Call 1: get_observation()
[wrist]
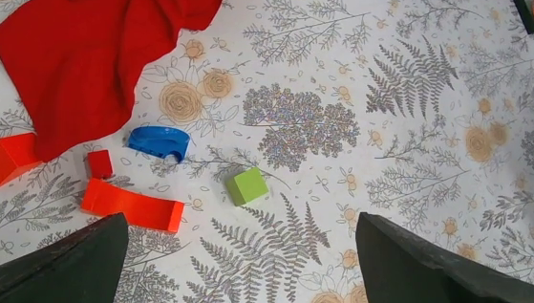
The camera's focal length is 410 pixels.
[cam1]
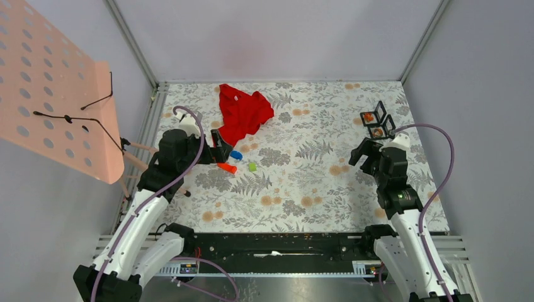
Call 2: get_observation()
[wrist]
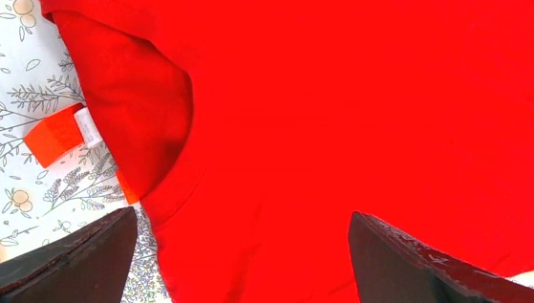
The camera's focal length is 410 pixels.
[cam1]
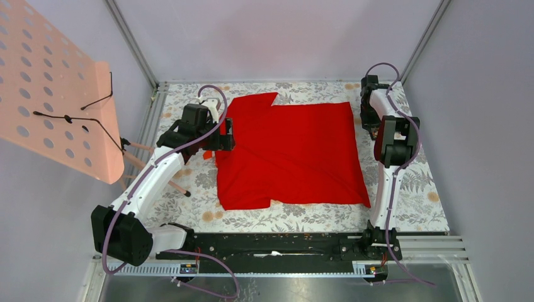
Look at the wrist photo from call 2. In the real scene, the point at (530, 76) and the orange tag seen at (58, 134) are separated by 39 cm, point to point.
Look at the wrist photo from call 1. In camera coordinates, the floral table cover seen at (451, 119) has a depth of 50 cm.
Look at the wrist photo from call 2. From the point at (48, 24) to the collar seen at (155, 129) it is 10 cm.
